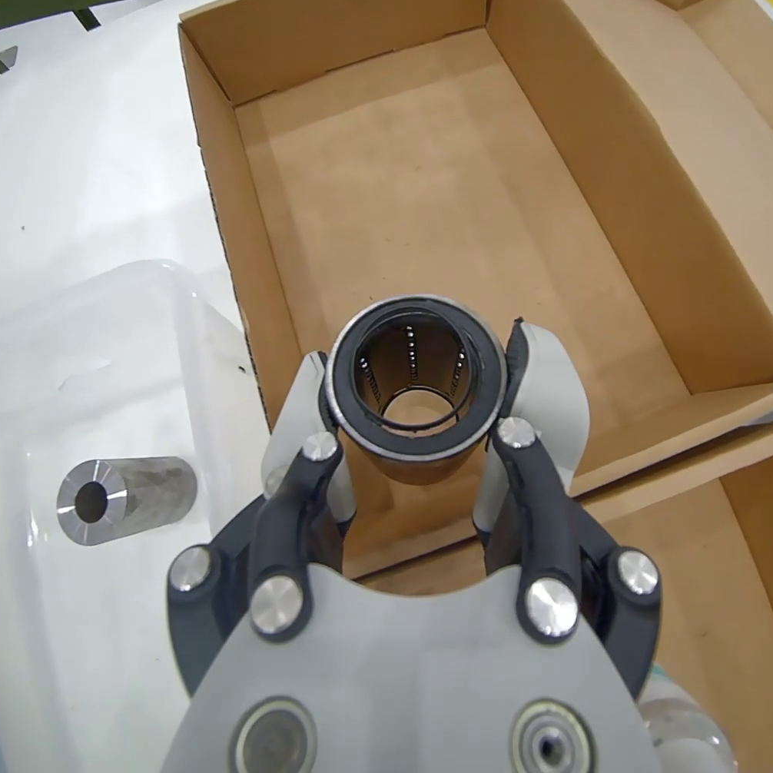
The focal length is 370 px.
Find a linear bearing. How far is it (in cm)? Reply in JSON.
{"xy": [419, 444], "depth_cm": 9.7}
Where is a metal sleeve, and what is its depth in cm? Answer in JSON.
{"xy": [124, 499], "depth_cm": 15.5}
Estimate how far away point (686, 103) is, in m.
0.188
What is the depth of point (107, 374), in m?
0.193
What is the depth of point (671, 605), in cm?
17.4
